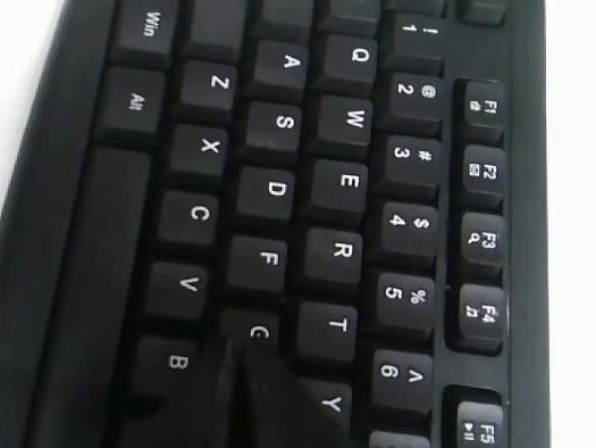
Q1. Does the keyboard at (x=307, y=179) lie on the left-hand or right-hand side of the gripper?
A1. Right

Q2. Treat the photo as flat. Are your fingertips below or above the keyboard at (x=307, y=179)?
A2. Below

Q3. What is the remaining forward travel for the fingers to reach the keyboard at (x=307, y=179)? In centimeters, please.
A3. About 4.2 centimeters

